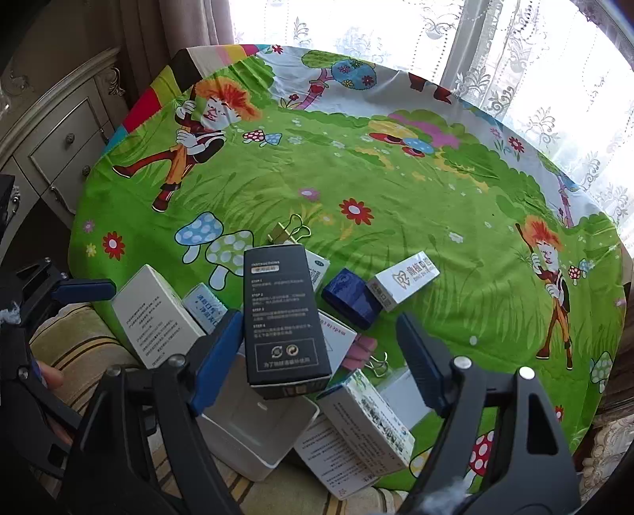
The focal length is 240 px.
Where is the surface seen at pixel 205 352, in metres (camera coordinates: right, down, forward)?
(-0.044, 0.040, 0.079)

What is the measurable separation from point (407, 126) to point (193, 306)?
445mm

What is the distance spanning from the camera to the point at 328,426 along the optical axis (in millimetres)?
128

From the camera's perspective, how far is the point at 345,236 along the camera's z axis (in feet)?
0.835

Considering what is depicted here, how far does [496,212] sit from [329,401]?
0.353 metres

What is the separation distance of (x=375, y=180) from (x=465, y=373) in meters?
0.276

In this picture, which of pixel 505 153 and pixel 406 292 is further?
pixel 505 153

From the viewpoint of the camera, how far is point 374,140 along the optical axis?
1.178 ft

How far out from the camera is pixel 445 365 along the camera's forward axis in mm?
71

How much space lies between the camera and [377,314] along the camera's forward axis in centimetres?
19.0

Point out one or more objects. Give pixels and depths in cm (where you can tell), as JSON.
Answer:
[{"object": "black box", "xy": [283, 317], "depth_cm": 11.8}, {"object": "dark blue box", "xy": [350, 296], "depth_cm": 19.3}, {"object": "printed leaflet", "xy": [333, 464]}, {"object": "pink binder clip", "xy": [361, 353], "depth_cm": 18.7}, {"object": "gold binder clip", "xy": [291, 233], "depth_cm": 25.1}]

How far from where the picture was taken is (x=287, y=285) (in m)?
0.130

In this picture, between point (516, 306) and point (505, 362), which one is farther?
point (516, 306)

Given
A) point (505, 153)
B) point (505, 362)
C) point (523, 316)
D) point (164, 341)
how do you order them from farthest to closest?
point (505, 153) → point (523, 316) → point (505, 362) → point (164, 341)

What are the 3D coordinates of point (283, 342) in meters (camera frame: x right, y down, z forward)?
(-0.018, 0.046, 0.109)

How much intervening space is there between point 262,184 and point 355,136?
177mm

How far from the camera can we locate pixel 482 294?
227 mm

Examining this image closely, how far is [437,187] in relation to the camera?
12.32 inches
